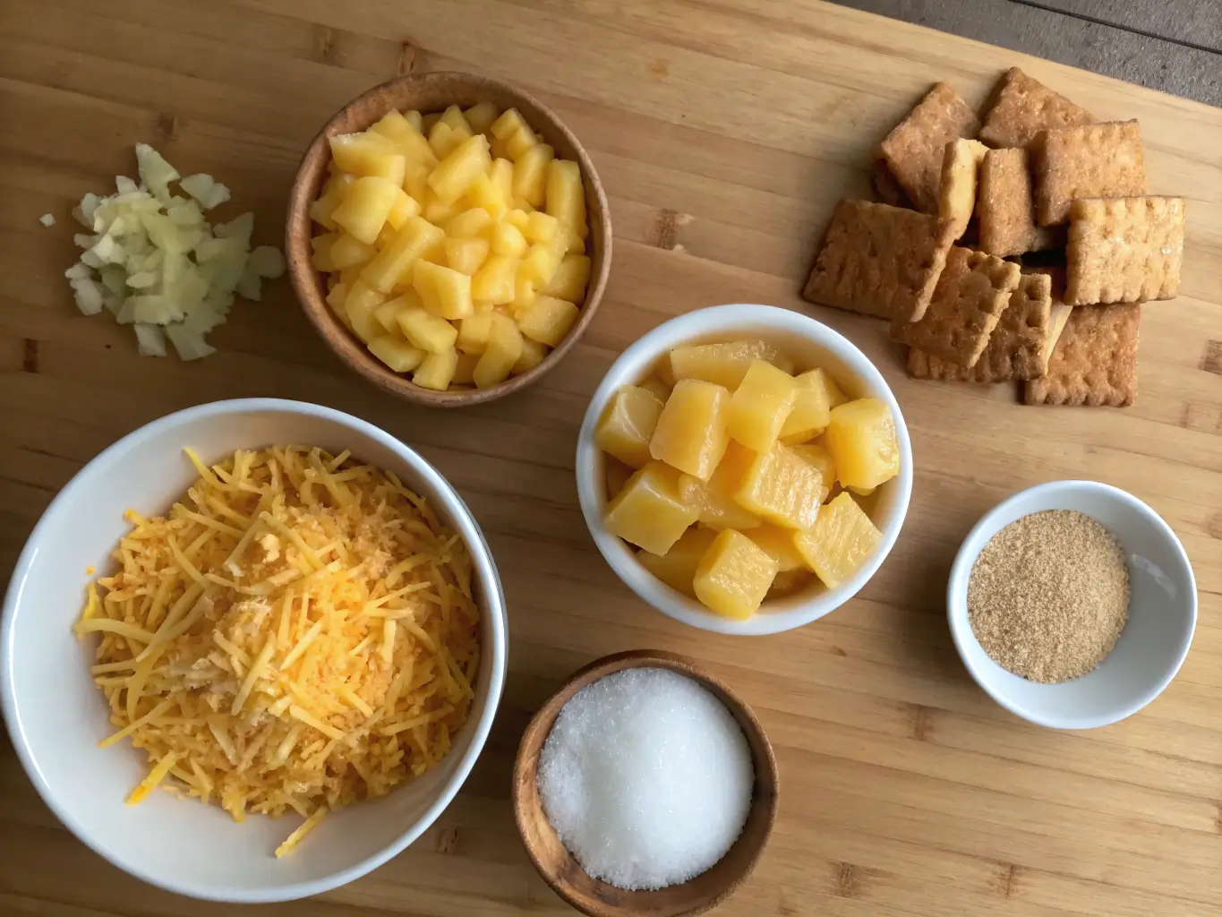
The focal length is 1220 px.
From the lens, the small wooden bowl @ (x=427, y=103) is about 17.9 inches away.
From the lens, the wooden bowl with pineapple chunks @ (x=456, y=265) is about 16.8 inches away.
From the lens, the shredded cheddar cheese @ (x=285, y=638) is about 15.1 inches away.
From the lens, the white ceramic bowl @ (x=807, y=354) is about 17.4 inches away.
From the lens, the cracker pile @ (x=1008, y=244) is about 19.2 inches away.
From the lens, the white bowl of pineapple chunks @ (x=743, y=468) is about 16.3 inches away.
